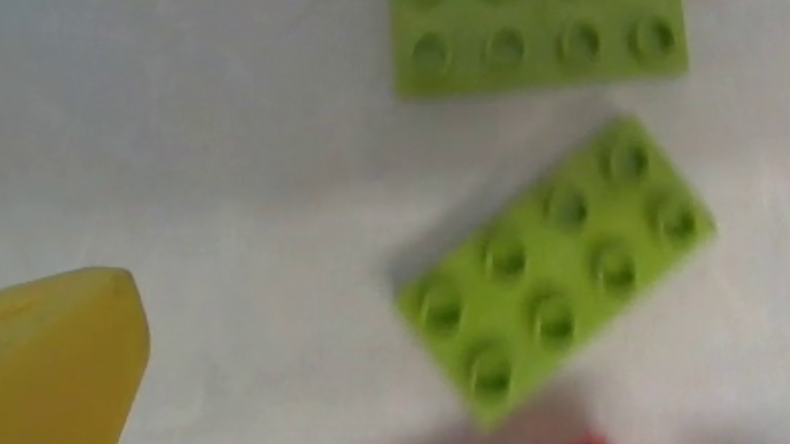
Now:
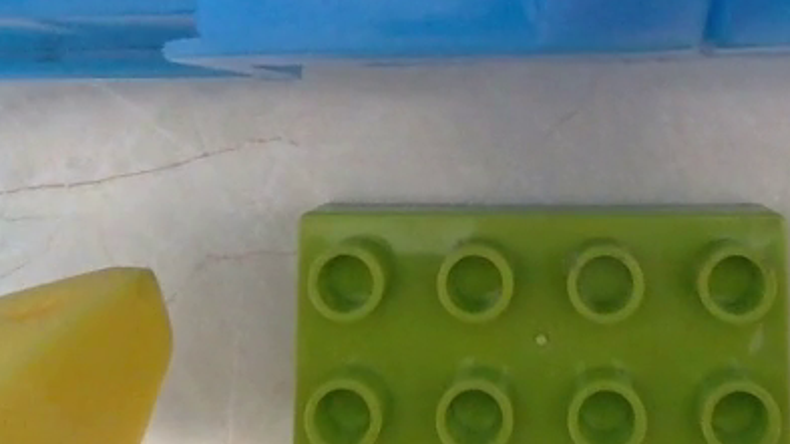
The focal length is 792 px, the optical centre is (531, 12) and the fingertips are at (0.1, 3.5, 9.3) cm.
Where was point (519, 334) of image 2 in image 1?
[527, 3]
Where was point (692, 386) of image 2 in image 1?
[630, 22]
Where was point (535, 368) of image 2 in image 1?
[539, 20]
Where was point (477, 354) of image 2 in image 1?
[504, 15]
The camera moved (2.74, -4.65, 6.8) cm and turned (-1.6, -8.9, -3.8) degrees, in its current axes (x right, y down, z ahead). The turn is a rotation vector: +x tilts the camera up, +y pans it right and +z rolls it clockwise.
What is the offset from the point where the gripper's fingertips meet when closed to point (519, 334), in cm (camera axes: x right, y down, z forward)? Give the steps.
In image 1: (527, 3)
Lens distortion: small
Corrected for the turn = (527, 3) rotated by (1.6, 8.9, 3.8) degrees = (652, -16)
Parallax in y = -16 − 334 = -350 px
Pixels from centre = -16 − 12 = -28 px
Depth = (focal length × move down − pixels from centre × move ahead) ÷ parallax = (792 × (-4.65) − (-28) × 6.8) ÷ (-350) = (-3682.8 − (-190.4)) ÷ (-350) = -3492.4 ÷ (-350) = 10.0 cm
Right of the camera = (x − centre x) × depth ÷ focal length = (519 − 531) × 10.0 ÷ 792 = -0.2 cm
Down from the camera = (y − centre y) × depth ÷ focal length = (334 − 12) × 10.0 ÷ 792 = 4.1 cm
From the fingertips = (right, down, depth) − fingertips = (-0.2, 4.1, 10.0) − (0.1, 3.5, 9.3) = (-0.3, 0.6, 0.7) cm
Between the fingers? yes
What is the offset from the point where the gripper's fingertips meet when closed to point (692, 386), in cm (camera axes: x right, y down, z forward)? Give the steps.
In image 1: (630, 22)
Lens distortion: small
Corrected for the turn = (630, 22) rotated by (1.6, 8.9, 3.8) degrees = (758, 11)
Parallax in y = 11 − 386 = -375 px
Pixels from centre = 11 − 12 = -1 px
Depth = (focal length × move down − pixels from centre × move ahead) ÷ parallax = (792 × (-4.65) − (-1) × 6.8) ÷ (-375) = (-3682.8 − (-6.8)) ÷ (-375) = -3676 ÷ (-375) = 9.8 cm
Right of the camera = (x − centre x) × depth ÷ focal length = (692 − 531) × 9.8 ÷ 792 = 2.0 cm
Down from the camera = (y − centre y) × depth ÷ focal length = (386 − 12) × 9.8 ÷ 792 = 4.6 cm
From the fingertips = (right, down, depth) − fingertips = (2.0, 4.6, 9.8) − (0.1, 3.5, 9.3) = (1.9, 1.1, 0.5) cm
Between the fingers? maybe
